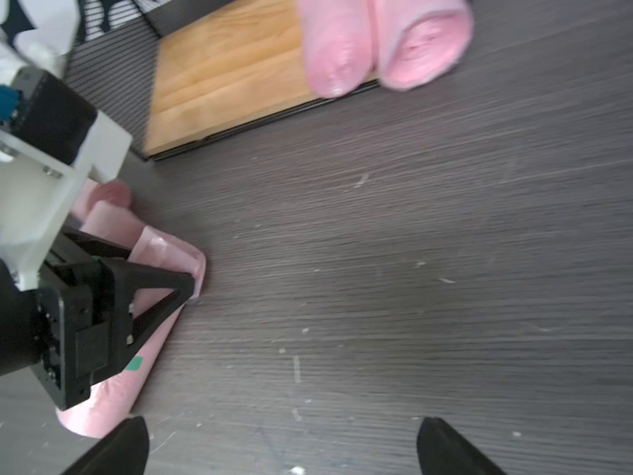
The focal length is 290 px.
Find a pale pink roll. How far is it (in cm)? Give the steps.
Position in the image: (424, 29)
Endpoints: (378, 45), (468, 45)
Apparent size = 468 - 378 = 90 px
True size ≈ 5.5 cm
Distance from the camera = focal length * true size / apparent size = 290 * 5.5 / 90 = 17.7 cm
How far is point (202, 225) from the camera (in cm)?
26.4
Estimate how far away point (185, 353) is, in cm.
23.7
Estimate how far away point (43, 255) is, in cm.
13.7
